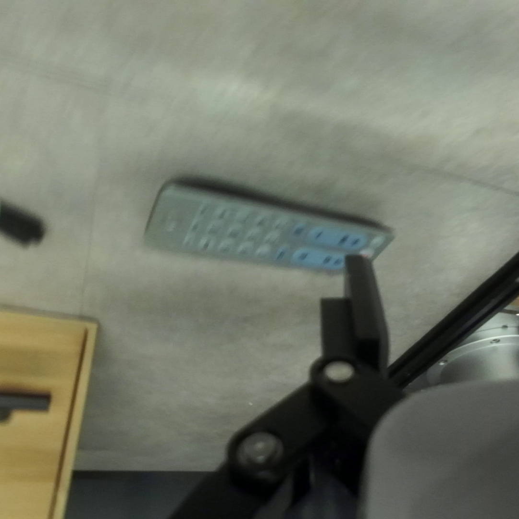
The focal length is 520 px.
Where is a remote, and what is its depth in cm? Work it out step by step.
Location: (253, 226)
Endpoints: (152, 208), (382, 249)
Size in the image = √((382 - 152)² + (249 - 208)²) = 234 px
Physical size ≈ 14.9 cm
Distance from the camera = focal length × physical size / size in the image = 520 × 14.9 / 234 = 33.1 cm
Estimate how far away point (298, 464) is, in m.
0.100
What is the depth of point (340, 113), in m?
0.277
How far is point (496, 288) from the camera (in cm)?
41.9
